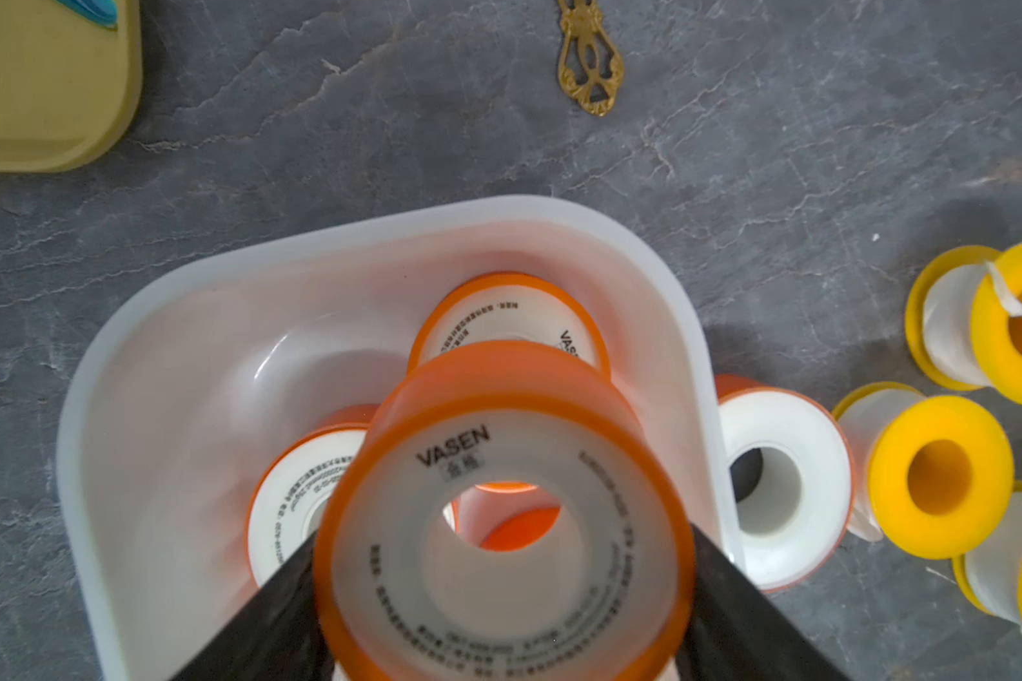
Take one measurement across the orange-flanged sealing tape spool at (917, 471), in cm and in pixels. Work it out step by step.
True span: about 5.5 cm
Edge pixels: (900, 547), (934, 397)
Apparent span = sqrt((934 - 900)^2 + (547 - 397)^2) = 154 px
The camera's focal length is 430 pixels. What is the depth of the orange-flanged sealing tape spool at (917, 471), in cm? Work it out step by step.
Depth = focal length * true span / apparent span = 430 * 5.5 / 154 = 15.4 cm
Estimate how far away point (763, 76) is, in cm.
17.5
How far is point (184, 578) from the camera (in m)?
0.13
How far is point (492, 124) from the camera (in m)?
0.17
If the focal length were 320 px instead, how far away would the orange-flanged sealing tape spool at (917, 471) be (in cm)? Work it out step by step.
Depth = focal length * true span / apparent span = 320 * 5.5 / 154 = 11.4 cm
